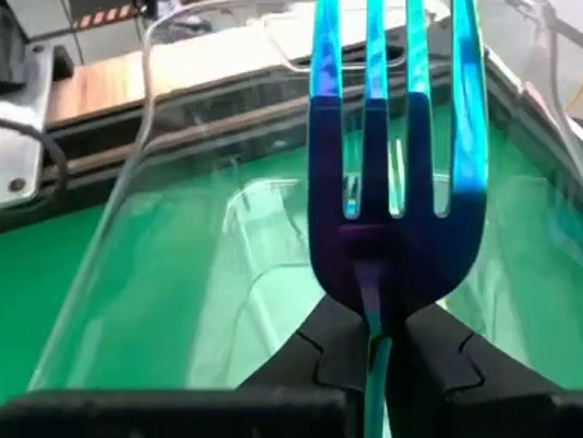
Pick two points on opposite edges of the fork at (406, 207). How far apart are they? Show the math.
Real size ≈ 2.6 cm
Opposite edges: (308, 207), (484, 207)
Size in the image = 484 − 308 = 176 px
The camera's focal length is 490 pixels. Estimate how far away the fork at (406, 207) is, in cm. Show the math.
Distance = focal length × real size / size in the image = 490 × 2.6 / 176 = 7.2 cm
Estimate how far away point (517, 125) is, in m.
0.292
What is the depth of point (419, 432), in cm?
6.9
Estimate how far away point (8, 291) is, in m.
0.254
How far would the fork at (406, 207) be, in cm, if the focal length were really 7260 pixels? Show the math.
Distance = focal length × real size / size in the image = 7260 × 2.6 / 176 = 107.2 cm
